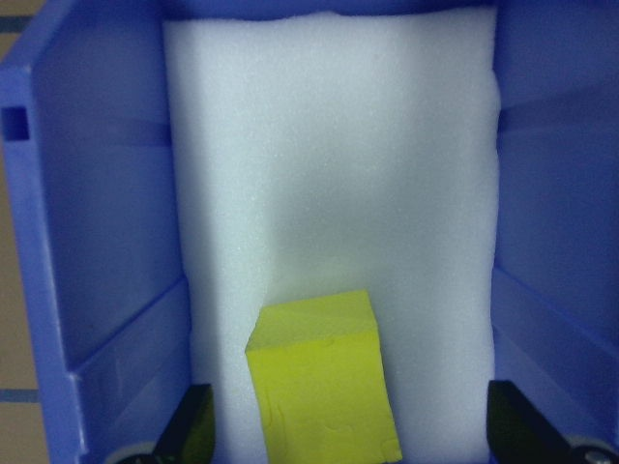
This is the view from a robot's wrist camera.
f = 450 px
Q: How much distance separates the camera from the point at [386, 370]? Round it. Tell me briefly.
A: 24 centimeters from the camera.
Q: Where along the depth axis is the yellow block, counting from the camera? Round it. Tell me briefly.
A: 19 centimeters, roughly.
